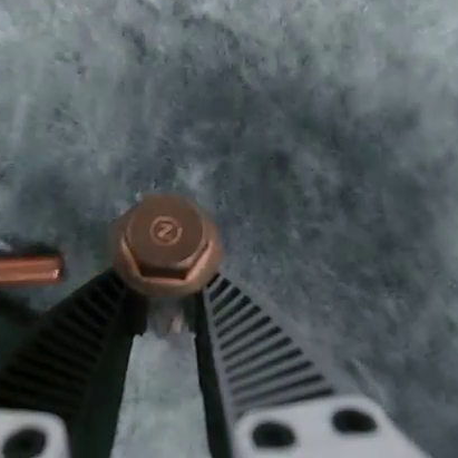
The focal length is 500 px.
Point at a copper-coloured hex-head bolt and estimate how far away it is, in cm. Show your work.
Location: (165, 240)
Edges: (114, 245), (220, 245)
Size in the image = 220 - 114 = 106 px
Physical size ≈ 1.9 cm
Distance from the camera = focal length × physical size / size in the image = 500 × 1.9 / 106 = 9.0 cm
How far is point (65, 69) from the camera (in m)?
0.145
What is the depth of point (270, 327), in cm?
9.3
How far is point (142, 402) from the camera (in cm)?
16.2
